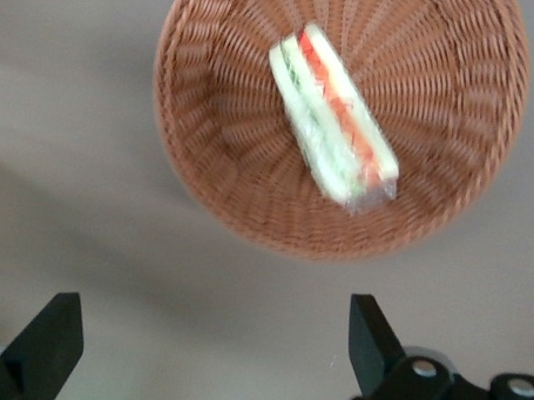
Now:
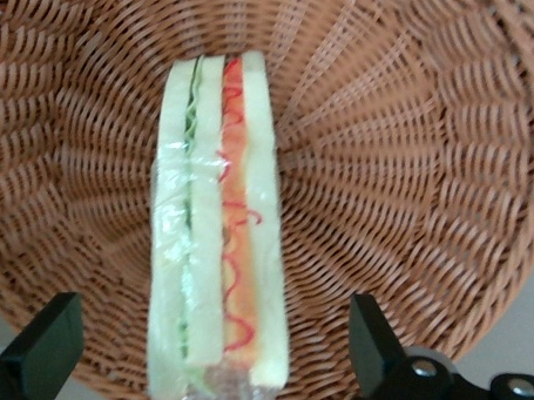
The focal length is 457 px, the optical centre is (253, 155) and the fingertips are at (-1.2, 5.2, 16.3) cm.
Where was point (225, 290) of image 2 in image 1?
[349, 144]
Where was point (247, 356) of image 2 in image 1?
[374, 165]
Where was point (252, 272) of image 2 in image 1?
[359, 130]
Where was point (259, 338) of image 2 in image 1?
[376, 155]
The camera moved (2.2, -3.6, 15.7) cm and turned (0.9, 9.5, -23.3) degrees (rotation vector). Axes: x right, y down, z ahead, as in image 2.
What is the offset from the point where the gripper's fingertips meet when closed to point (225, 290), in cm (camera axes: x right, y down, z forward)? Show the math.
In image 1: (349, 144)
Lens distortion: small
Without the rotation = (349, 144) rotated by (-0.9, -9.5, 23.3) degrees = (269, 174)
Shift in y = 174 − 290 = -116 px
Pixels from centre = 174 − 155 = 19 px
Depth = (focal length × move down − pixels from centre × move ahead) ÷ shift = (457 × (-3.6) − 19 × 15.7) ÷ (-116) = (-1645.2 − 298.3) ÷ (-116) = -1943.5 ÷ (-116) = 16.8 cm
Right of the camera = (x − centre x) × depth ÷ focal length = (225 − 253) × 16.8 ÷ 457 = -1.0 cm
Down from the camera = (y − centre y) × depth ÷ focal length = (290 − 155) × 16.8 ÷ 457 = 5.0 cm
From the fingertips = (right, down, depth) − fingertips = (-1.0, 5.0, 16.8) − (-1.2, 5.2, 16.3) = (0.2, -0.2, 0.5) cm
Is that point where the fingertips would close? yes
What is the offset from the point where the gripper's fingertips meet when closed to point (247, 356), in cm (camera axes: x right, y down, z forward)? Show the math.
In image 1: (374, 165)
Lens distortion: small
Without the rotation = (374, 165) rotated by (-0.9, -9.5, 23.3) degrees = (283, 202)
Shift in y = 202 − 356 = -154 px
Pixels from centre = 202 − 155 = 47 px
Depth = (focal length × move down − pixels from centre × move ahead) ÷ shift = (457 × (-3.6) − 47 × 15.7) ÷ (-154) = (-1645.2 − 737.9) ÷ (-154) = -2383.1 ÷ (-154) = 15.5 cm
Right of the camera = (x − centre x) × depth ÷ focal length = (247 − 253) × 15.5 ÷ 457 = -0.2 cm
Down from the camera = (y − centre y) × depth ÷ focal length = (356 − 155) × 15.5 ÷ 457 = 6.8 cm
From the fingertips = (right, down, depth) − fingertips = (-0.2, 6.8, 15.5) − (-1.2, 5.2, 16.3) = (1.0, 1.6, -0.8) cm
Is that point where the fingertips would close? maybe
